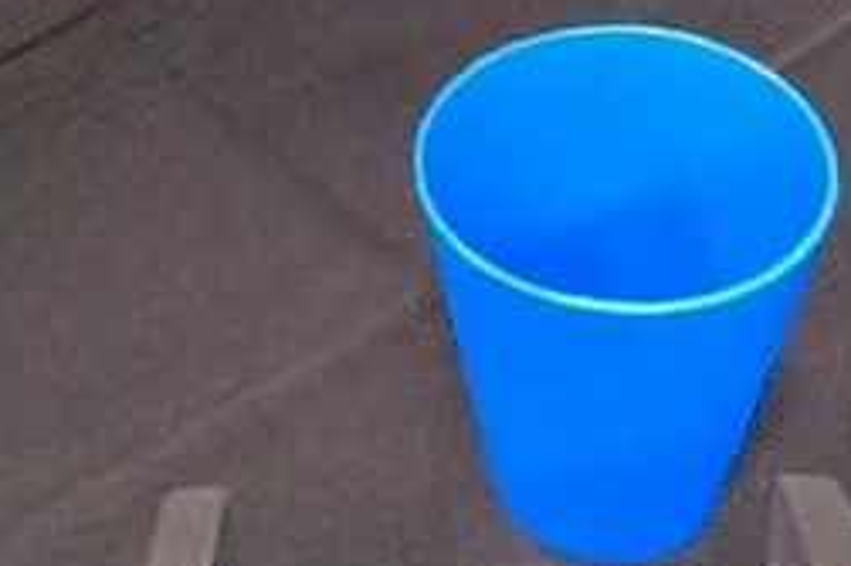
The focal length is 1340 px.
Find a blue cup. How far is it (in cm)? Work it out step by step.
Pixel: (625, 177)
Opposite edges: (590, 30), (712, 512)
Size in the image = √((712 − 590)² + (512 − 30)²) = 497 px
True size ≈ 8.9 cm
Depth = focal length × true size ÷ size in the image = 1340 × 8.9 ÷ 497 = 24.0 cm
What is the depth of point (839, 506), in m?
0.168
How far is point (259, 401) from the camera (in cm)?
27.4
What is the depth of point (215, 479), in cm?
26.0
